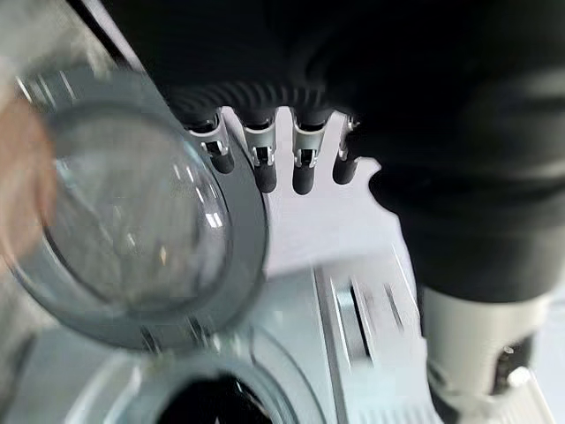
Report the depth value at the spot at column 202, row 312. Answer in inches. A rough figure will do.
15 inches
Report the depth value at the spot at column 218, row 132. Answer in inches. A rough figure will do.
5 inches
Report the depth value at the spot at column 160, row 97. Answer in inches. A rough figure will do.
12 inches
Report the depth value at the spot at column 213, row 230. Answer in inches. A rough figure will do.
14 inches
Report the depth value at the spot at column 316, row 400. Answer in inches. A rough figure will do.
14 inches
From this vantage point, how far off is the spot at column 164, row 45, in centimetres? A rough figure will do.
6 centimetres
